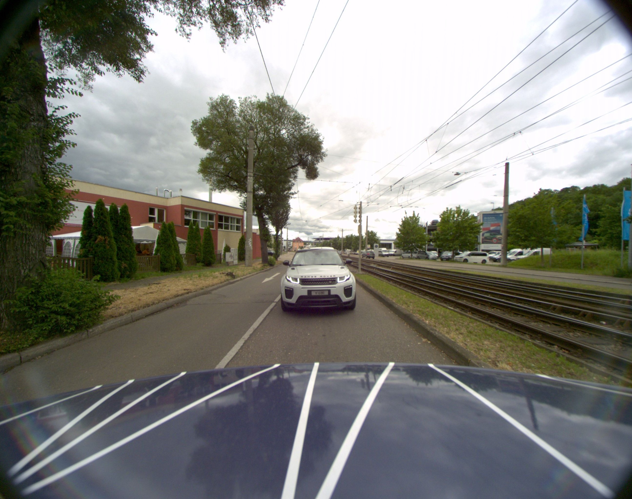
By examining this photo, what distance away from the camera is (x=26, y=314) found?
11.7 ft

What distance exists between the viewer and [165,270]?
13041 mm

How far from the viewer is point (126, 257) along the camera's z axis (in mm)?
10213

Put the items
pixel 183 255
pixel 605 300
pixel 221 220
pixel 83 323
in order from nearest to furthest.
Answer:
1. pixel 83 323
2. pixel 605 300
3. pixel 183 255
4. pixel 221 220

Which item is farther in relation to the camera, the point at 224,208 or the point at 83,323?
the point at 224,208

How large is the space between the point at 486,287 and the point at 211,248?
18.6 metres

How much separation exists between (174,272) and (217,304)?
29.0ft

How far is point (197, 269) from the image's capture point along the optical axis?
16.2 meters

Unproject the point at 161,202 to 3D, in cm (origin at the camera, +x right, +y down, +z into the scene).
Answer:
(-1665, -530, 2371)

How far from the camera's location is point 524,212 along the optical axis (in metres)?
21.3

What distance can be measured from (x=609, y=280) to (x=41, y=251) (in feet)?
87.5

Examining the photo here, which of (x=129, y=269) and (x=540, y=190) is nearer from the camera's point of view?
(x=129, y=269)

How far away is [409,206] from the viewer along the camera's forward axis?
69.7ft

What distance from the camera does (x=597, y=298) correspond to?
27.4ft

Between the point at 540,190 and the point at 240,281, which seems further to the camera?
the point at 540,190

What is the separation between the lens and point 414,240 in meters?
42.7

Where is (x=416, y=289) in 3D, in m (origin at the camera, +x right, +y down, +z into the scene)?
(4.52, 1.69, 10.07)

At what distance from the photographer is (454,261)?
33.1 metres

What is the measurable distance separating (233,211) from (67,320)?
26929 millimetres

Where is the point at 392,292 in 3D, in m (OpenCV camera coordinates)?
(2.78, 1.50, 8.24)

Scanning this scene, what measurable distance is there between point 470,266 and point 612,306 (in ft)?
65.6

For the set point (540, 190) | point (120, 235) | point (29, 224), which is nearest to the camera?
point (29, 224)

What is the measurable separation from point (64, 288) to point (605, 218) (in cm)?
5024
